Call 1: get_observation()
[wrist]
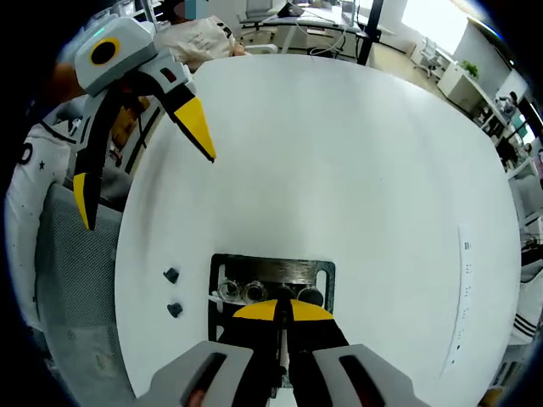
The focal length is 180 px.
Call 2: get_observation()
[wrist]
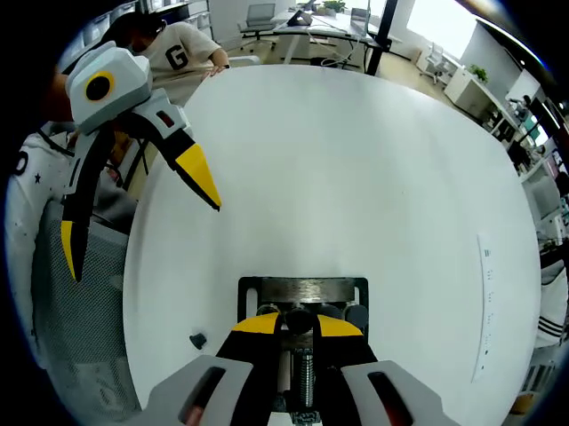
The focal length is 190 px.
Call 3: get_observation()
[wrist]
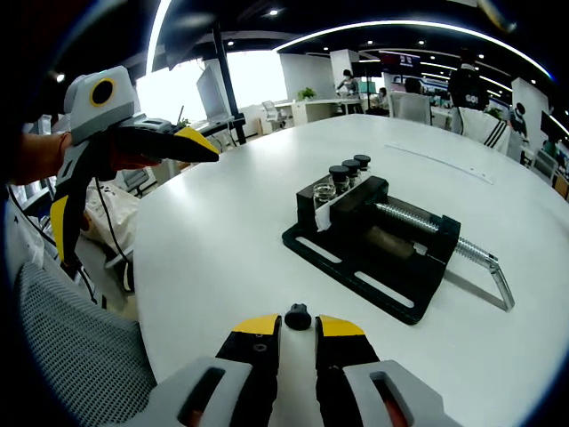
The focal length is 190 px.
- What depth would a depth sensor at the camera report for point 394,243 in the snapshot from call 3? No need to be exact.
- about 14 cm
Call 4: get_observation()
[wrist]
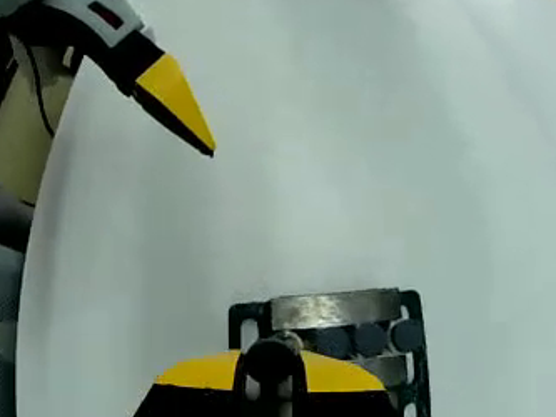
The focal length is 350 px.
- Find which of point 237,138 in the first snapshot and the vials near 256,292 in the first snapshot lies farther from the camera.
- point 237,138 in the first snapshot
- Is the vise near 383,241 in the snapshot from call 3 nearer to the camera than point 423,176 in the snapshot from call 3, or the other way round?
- the vise near 383,241 in the snapshot from call 3
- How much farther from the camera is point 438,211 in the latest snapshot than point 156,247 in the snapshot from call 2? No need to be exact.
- 8 cm
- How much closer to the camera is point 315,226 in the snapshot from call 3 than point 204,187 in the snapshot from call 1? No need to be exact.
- 4 cm
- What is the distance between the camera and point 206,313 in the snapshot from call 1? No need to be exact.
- about 18 cm
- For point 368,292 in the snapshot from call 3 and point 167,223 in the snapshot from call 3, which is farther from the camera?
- point 167,223 in the snapshot from call 3
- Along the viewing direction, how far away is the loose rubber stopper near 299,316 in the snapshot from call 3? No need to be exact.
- about 12 cm
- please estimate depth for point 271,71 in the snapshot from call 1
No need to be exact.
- about 31 cm
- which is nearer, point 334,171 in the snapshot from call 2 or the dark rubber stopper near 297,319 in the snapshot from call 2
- the dark rubber stopper near 297,319 in the snapshot from call 2
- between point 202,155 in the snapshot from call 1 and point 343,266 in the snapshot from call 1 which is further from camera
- point 202,155 in the snapshot from call 1
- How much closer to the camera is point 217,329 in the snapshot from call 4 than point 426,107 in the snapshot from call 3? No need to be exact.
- 102 cm
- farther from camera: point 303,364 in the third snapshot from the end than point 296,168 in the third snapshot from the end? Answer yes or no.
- no
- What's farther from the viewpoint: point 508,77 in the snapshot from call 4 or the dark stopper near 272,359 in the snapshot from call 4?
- point 508,77 in the snapshot from call 4
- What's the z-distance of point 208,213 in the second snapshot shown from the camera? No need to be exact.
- about 22 cm
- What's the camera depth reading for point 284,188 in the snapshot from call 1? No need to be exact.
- about 22 cm
